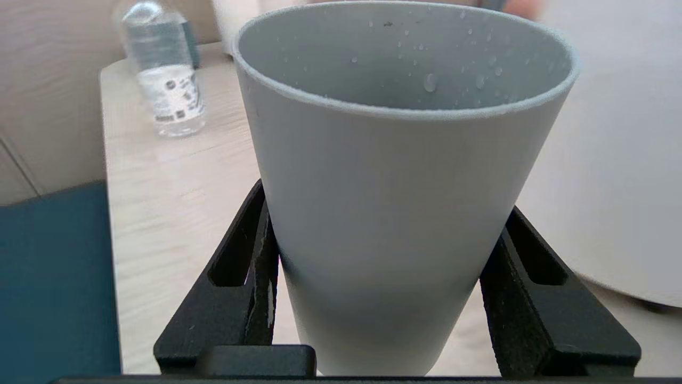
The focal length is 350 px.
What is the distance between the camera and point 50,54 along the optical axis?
2.626ft

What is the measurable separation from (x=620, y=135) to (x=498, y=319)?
17.3 centimetres

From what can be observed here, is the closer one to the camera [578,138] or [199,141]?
[578,138]

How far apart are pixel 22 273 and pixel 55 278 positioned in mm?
79

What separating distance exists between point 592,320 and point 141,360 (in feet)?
0.854

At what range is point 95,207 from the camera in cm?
88.2

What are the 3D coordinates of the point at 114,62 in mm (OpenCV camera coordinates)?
(-573, -338, 872)

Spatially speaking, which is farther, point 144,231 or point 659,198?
point 144,231

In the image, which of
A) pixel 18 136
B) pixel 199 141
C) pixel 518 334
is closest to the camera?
pixel 518 334

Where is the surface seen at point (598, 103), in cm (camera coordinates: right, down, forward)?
(15.2, -5.5, 20.4)

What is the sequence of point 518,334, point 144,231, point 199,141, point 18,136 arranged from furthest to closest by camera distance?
point 18,136, point 199,141, point 144,231, point 518,334

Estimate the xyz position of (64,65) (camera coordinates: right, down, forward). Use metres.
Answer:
(-0.657, -0.311, 0.822)

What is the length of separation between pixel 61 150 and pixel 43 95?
0.461 feet

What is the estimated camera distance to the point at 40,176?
2.924 ft

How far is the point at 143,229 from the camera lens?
13.72 inches

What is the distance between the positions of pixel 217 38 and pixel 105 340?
2.568ft

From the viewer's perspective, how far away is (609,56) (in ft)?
0.628

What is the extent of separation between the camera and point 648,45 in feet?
0.580

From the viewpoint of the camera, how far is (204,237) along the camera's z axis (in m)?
0.333

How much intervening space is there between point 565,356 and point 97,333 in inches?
27.85

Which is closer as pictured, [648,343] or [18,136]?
[648,343]

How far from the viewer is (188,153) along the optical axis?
48.1cm

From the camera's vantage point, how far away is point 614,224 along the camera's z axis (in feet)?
0.731
